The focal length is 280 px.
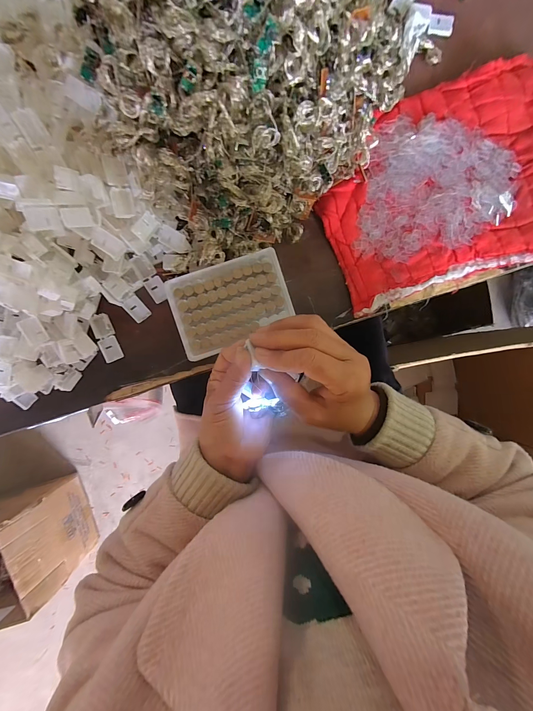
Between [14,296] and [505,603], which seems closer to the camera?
[505,603]

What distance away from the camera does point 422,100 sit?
32.7 centimetres

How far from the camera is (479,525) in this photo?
0.176 meters

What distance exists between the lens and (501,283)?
1.080m

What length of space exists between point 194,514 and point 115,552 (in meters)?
0.099

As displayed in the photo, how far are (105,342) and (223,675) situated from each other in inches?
11.86

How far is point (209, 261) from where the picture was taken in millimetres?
315

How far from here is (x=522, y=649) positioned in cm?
14.2

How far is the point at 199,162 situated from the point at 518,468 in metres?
0.451

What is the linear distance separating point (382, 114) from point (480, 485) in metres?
0.413

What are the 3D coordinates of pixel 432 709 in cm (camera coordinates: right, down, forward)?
(7.0, 14.9, 11.8)

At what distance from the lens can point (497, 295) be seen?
3.593ft

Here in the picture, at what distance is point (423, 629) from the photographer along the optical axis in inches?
5.28

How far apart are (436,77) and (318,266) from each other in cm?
25.7

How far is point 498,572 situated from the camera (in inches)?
6.24

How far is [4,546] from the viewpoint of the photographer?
0.736 meters

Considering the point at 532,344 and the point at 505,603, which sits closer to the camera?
the point at 505,603

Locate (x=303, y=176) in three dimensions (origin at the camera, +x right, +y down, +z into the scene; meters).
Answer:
(0.036, -0.175, 0.276)

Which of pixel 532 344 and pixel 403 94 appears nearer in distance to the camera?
pixel 403 94

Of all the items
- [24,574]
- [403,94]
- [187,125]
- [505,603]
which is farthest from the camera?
[24,574]

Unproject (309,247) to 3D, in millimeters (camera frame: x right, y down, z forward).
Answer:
(51, -129, 336)

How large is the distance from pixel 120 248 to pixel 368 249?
0.903ft

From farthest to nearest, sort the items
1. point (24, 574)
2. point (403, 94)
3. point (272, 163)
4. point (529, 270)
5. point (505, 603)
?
point (529, 270)
point (24, 574)
point (403, 94)
point (272, 163)
point (505, 603)
